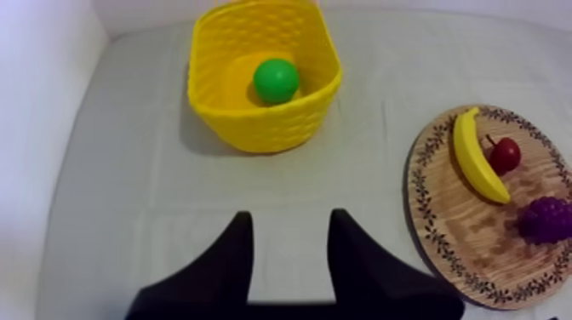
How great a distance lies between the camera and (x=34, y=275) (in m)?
0.396

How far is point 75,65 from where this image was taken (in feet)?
1.782

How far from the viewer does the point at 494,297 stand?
0.329m

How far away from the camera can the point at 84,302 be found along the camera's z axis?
382 millimetres

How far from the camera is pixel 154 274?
40.0cm

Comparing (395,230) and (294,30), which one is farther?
(294,30)

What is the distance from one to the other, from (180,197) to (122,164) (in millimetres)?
127

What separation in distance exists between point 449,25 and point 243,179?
54.4 centimetres

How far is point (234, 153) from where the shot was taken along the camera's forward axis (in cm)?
48.7

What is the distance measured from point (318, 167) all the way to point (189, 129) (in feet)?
0.702

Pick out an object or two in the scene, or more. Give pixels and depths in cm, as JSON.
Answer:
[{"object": "pear", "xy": [276, 79], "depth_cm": 45.9}, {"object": "yellow basket", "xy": [256, 132], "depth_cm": 41.0}]

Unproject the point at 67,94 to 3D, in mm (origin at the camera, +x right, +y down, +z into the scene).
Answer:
(-420, -132, 524)

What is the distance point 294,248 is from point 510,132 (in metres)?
0.397

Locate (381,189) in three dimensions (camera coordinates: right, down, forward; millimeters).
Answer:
(133, 37, 441)

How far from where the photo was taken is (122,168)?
1.589 ft

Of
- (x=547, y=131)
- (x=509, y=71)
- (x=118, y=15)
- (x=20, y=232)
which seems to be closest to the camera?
(x=20, y=232)

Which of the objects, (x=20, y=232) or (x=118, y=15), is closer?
(x=20, y=232)

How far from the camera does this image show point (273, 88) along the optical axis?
1.518ft
